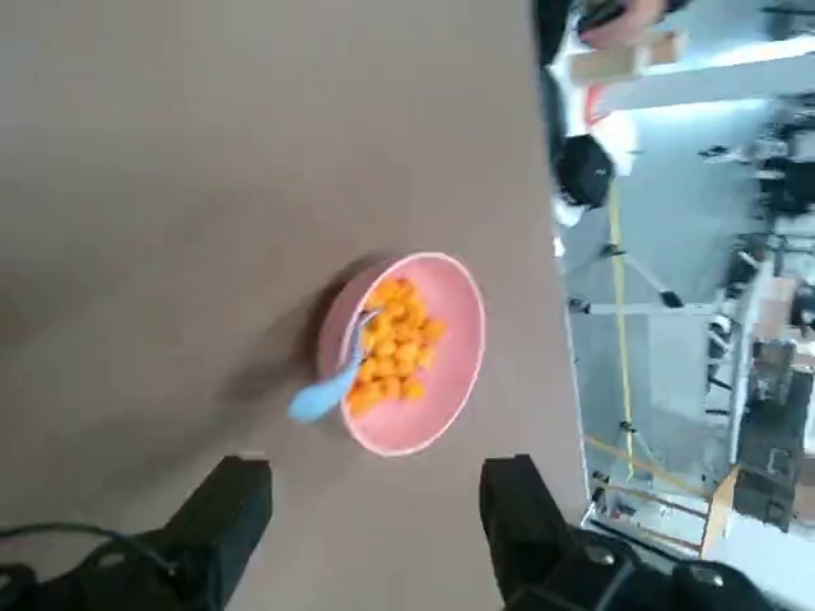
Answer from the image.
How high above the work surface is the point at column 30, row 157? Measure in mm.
0 mm
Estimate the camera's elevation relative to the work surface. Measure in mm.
258 mm
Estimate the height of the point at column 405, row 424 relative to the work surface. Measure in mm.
38 mm
